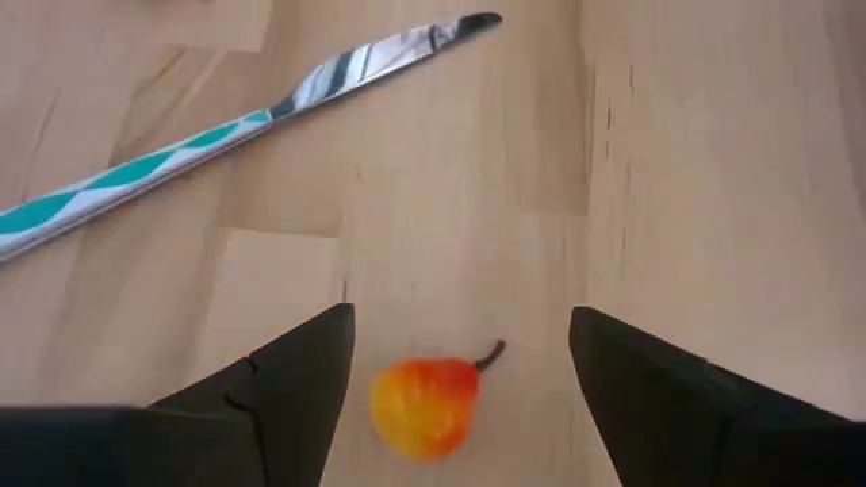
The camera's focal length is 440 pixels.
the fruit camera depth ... 125 mm
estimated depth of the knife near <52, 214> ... 153 mm
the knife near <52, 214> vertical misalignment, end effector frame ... 13 mm up
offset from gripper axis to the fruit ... 11 mm to the left; 27 mm down
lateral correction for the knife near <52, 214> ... left
